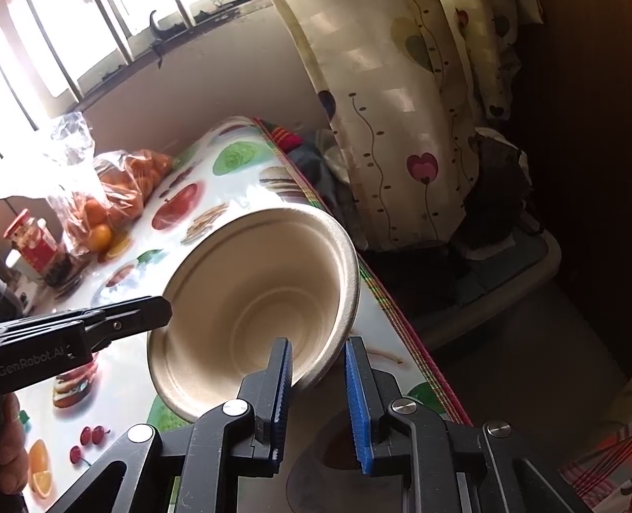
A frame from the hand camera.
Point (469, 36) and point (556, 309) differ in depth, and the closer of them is point (469, 36).
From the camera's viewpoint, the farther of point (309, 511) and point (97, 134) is point (97, 134).
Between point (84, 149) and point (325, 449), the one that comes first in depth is point (325, 449).
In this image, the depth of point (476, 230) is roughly 0.512 metres.
